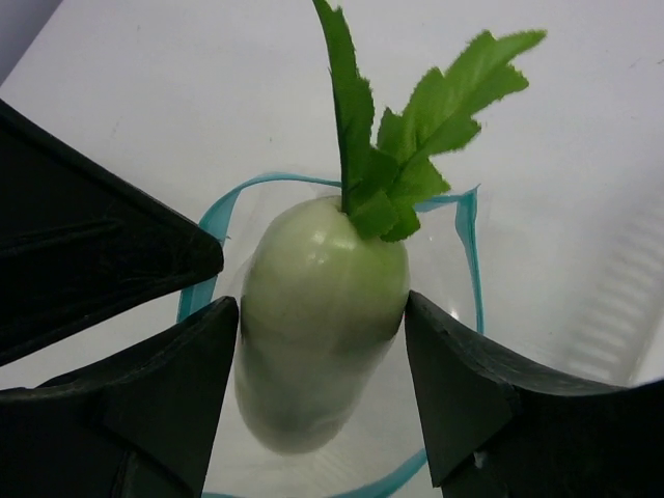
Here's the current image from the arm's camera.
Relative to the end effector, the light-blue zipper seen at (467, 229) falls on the right.
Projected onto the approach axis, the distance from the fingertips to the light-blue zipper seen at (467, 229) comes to 120 mm.
